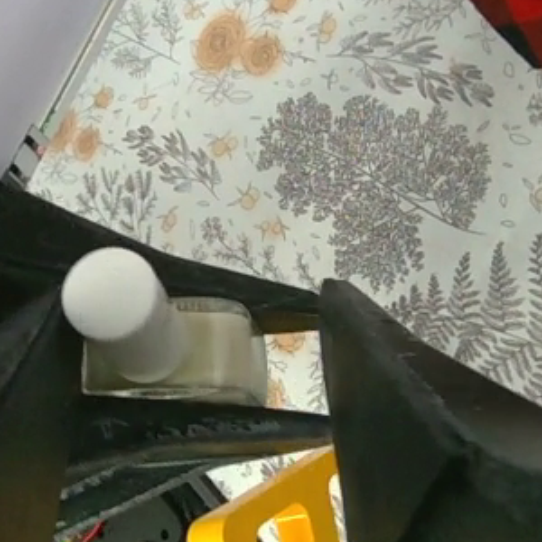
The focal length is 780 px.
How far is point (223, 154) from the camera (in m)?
0.524
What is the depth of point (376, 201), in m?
0.441
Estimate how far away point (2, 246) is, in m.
0.150
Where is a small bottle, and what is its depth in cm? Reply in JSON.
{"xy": [170, 347], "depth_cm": 14.2}
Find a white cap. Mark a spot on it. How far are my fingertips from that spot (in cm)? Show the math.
Where the fingertips would meet: at (198, 298), depth: about 14.9 cm
White cap: at (118, 309), depth: about 12.5 cm
Ahead = object depth - fingertip depth = 12.5 - 14.9 = -2.4 cm
Right of the fingertips: about -1.3 cm
Down from the fingertips: about -0.1 cm
Total distance = sqrt(ahead^2 + right^2 + down^2) = sqrt((-2.4)^2 + (-1.3)^2 + (-0.1)^2) = 2.7 cm
